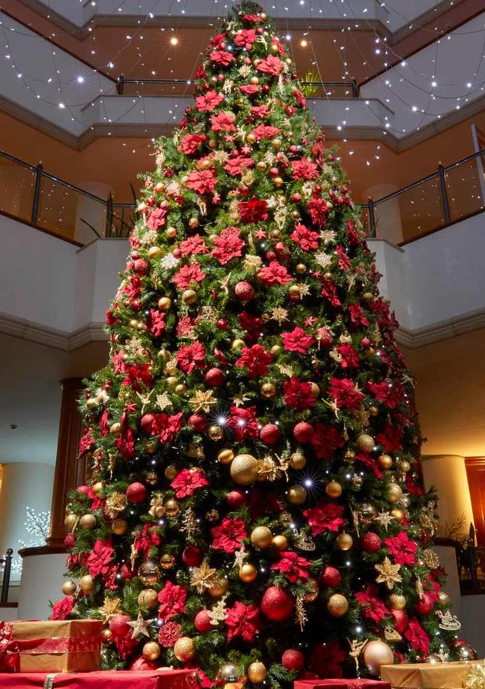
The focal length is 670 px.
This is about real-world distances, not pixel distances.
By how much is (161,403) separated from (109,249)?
3.87m

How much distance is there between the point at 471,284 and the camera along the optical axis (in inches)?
224

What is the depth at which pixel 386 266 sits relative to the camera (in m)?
5.95

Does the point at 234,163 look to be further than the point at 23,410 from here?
No

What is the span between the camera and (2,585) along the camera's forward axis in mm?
7226

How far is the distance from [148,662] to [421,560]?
1057 millimetres

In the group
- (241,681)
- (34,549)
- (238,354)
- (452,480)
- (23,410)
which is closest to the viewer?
(241,681)

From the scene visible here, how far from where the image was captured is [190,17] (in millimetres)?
8251

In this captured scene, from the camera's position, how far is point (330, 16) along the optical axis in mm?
8247

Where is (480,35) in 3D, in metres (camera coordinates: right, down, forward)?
(2.70, -3.50, 7.43)

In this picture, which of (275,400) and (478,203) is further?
(478,203)

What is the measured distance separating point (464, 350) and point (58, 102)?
17.7 feet

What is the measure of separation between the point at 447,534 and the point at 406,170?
16.3ft

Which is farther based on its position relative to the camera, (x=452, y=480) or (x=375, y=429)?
(x=452, y=480)

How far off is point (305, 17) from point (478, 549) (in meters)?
6.69

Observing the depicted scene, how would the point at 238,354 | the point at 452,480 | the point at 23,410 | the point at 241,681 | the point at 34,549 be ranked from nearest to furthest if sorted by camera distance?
the point at 241,681, the point at 238,354, the point at 34,549, the point at 23,410, the point at 452,480

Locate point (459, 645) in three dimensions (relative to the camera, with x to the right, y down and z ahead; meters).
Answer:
(0.83, 1.14, 2.53)

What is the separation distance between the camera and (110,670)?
2.15m

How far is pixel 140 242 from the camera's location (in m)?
2.96

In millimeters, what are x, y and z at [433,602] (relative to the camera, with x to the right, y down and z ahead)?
(719, 966, 2501)

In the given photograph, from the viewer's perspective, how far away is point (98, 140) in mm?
7804

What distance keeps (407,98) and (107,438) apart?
6924 millimetres

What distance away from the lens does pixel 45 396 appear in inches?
297
